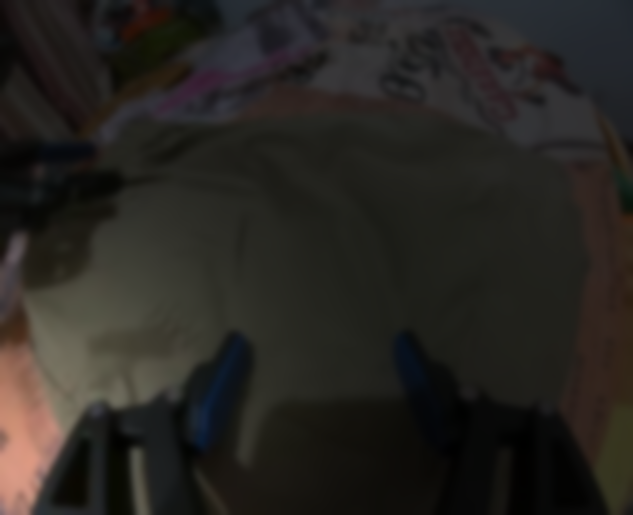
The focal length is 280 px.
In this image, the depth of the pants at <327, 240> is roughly 143 mm.
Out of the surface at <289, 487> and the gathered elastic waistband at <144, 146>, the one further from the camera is the gathered elastic waistband at <144, 146>.
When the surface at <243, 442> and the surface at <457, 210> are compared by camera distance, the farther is the surface at <457, 210>.
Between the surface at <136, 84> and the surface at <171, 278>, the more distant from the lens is the surface at <136, 84>.
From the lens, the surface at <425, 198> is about 150 mm away.
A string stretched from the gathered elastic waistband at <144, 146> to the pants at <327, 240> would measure 175 mm.
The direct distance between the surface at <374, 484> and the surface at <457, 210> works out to 142 mm.
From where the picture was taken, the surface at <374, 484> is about 81 mm away.
